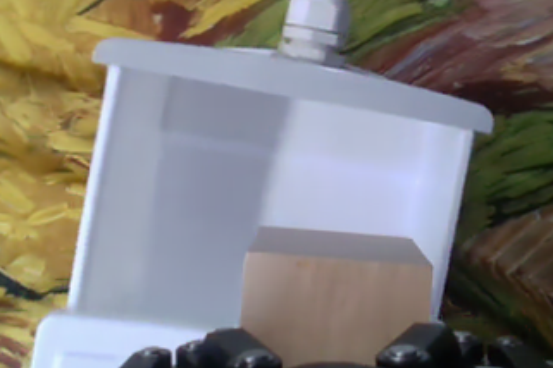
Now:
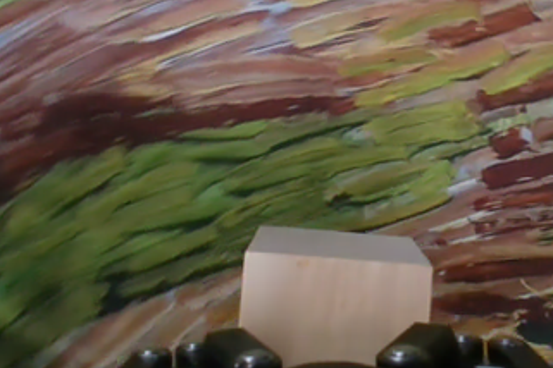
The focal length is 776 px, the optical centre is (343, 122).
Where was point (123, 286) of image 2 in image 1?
[505, 206]
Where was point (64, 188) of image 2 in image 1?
hidden
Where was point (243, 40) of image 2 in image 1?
out of view
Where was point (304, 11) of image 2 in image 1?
out of view
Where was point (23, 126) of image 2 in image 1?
hidden
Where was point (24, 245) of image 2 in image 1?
hidden
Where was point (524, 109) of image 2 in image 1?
out of view
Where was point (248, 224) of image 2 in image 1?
out of view
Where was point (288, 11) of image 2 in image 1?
out of view
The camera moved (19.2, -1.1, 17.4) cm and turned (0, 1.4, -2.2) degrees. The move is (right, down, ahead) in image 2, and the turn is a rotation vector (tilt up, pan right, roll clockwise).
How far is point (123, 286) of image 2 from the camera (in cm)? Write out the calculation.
Same point in image 1: (505, 206)
Lens distortion: small
With the camera's turn undone = (505, 206) rotated by (0, -1.4, 2.2) degrees = (482, 211)
Shift in x = 482 - 123 = 359 px
Pixels from centre = 482 - 343 = 139 px
Depth = (focal length * move right - pixels from centre * move ahead) / shift = (776 * 19.2 - 139 * 17.4) / 359 = (14899.2 - 2418.6) / 359 = 12480.6 / 359 = 34.8 cm
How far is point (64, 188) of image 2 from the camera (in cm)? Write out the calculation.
Same point in image 1: hidden, so can't triangulate
Estimated depth ≈ 34.5 cm
